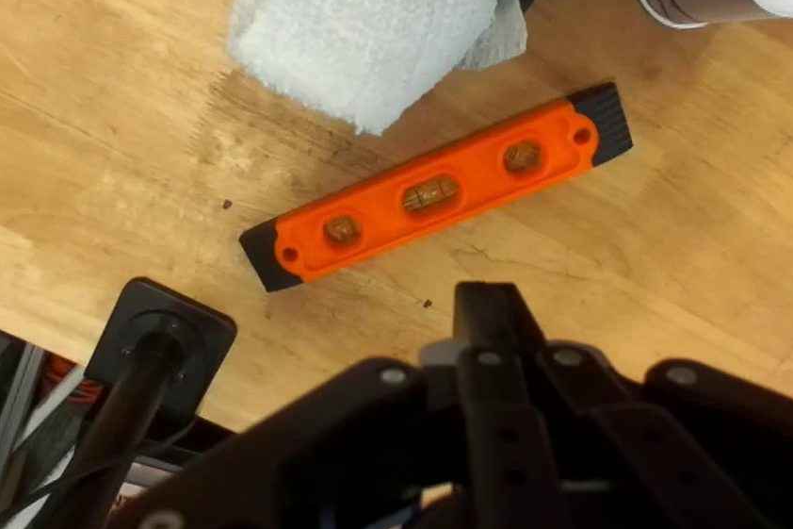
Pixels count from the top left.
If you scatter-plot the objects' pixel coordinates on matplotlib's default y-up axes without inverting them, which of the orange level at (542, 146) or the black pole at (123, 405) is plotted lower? the orange level
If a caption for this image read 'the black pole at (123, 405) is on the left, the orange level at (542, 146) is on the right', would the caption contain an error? no
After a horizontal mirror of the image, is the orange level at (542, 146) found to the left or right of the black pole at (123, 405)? left
